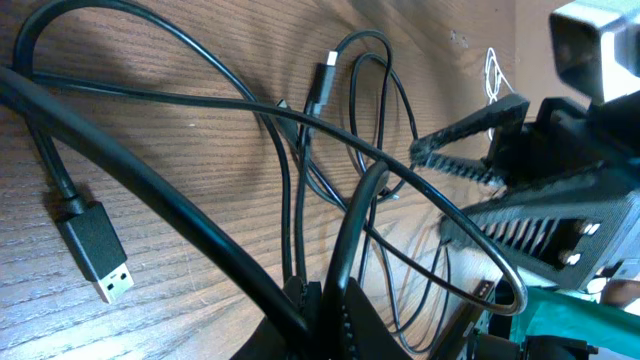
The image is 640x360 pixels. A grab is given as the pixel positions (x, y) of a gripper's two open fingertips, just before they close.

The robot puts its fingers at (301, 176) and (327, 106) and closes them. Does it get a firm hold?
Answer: Yes

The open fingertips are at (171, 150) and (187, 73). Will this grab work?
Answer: No

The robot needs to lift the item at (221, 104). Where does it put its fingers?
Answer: [[190, 9], [281, 158]]

